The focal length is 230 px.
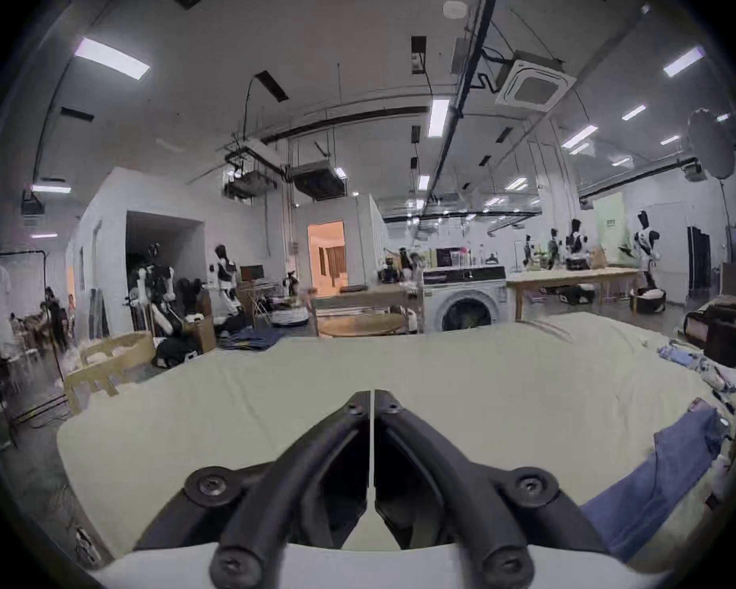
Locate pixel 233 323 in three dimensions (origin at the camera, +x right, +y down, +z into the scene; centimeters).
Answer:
(-208.5, 46.1, 313.2)

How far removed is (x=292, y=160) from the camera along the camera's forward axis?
18.650 feet

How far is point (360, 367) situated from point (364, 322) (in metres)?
1.235

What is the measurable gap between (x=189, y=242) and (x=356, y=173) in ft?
22.570

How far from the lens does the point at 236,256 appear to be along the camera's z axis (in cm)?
492.3

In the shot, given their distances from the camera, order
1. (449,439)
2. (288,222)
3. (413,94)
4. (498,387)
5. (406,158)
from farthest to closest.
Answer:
1. (406,158)
2. (288,222)
3. (413,94)
4. (498,387)
5. (449,439)

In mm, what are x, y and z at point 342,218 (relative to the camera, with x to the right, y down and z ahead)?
(-725, -2204, 6289)

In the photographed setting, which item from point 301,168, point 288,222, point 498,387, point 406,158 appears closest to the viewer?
point 498,387

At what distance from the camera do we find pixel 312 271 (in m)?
6.596

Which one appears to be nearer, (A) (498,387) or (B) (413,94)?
(A) (498,387)

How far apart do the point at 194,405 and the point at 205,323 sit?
2702mm

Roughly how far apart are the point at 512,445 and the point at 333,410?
377 mm

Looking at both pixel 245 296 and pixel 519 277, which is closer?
pixel 519 277

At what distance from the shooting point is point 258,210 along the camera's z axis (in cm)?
575.2

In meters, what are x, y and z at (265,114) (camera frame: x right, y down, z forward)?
(-2.585, -4.529, 4.149)

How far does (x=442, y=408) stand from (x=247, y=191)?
21.437 ft

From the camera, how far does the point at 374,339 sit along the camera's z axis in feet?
3.289

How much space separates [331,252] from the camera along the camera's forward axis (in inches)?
270.12

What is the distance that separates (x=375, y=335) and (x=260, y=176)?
17.278 feet

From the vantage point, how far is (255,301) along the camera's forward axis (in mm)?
4184

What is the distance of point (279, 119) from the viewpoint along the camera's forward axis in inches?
164.03

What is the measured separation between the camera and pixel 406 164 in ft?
26.575

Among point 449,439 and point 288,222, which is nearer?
point 449,439
